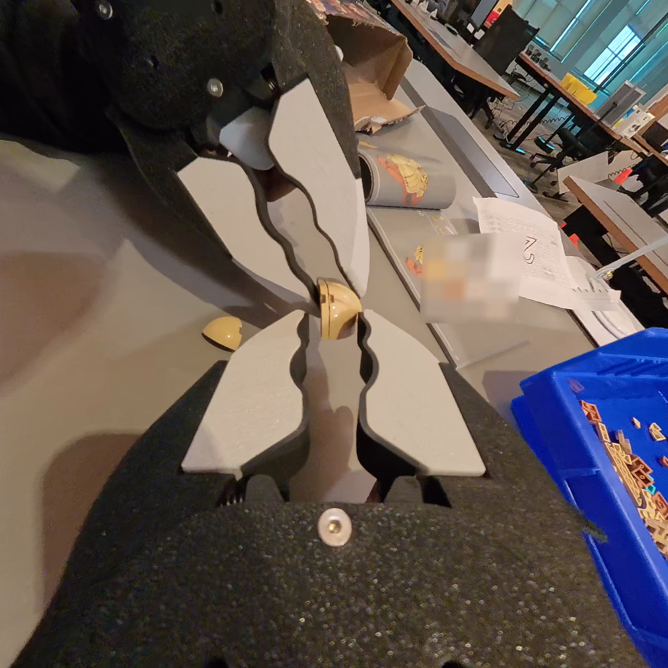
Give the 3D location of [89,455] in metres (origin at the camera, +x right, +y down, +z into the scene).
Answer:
(-0.105, 0.052, 0.121)

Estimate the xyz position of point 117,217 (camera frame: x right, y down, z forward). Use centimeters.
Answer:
(-14.1, -7.6, 18.2)

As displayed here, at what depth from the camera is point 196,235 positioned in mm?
198

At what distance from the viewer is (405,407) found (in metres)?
0.078

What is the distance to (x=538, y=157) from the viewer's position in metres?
4.205

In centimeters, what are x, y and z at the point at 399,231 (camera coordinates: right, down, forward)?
(6.8, -10.7, 29.4)

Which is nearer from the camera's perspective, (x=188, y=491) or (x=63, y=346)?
(x=188, y=491)

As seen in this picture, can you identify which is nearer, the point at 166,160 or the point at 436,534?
the point at 436,534

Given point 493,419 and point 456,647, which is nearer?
point 456,647

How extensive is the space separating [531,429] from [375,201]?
244 mm

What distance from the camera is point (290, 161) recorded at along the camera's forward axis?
0.393 feet

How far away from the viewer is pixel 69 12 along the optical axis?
0.501ft

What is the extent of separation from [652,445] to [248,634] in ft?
1.344

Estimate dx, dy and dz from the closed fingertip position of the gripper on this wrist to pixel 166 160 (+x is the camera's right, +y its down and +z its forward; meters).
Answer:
(-0.071, -0.065, -0.024)

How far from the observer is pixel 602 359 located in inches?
7.15

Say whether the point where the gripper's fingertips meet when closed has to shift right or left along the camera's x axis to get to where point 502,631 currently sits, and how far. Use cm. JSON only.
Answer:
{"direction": "right", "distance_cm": 2.4}

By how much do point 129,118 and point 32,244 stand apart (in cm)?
9.9

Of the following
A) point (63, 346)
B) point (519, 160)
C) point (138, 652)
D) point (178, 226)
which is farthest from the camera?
point (519, 160)

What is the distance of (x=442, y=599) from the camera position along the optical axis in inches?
1.65

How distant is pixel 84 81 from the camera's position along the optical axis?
168 mm

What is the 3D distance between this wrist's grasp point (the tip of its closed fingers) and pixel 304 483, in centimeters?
9.0

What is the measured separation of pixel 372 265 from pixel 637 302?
1818 mm

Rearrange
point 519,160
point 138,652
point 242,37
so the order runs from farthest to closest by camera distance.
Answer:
point 519,160, point 242,37, point 138,652

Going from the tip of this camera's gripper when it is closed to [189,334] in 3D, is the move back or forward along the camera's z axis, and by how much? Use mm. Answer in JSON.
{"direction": "forward", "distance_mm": 19}

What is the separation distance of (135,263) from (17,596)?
0.154m

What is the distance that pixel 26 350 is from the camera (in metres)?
0.130

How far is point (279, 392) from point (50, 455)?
112 mm
